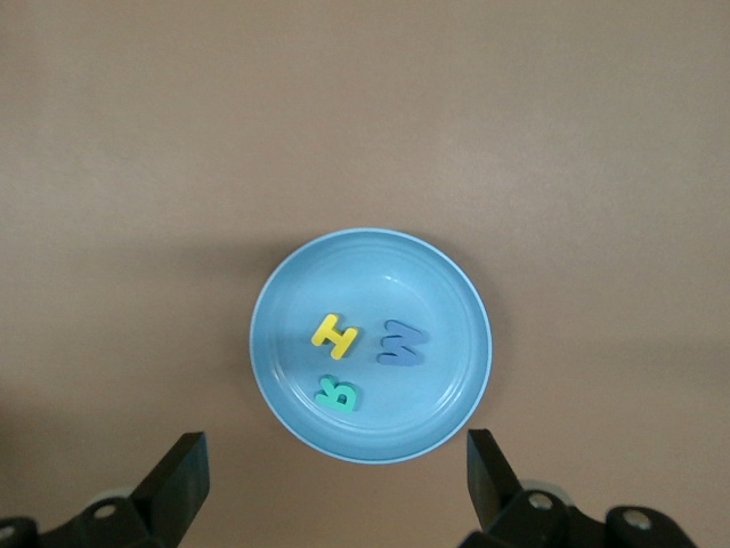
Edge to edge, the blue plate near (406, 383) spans 20 centimetres.
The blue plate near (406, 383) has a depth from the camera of 38 centimetres.
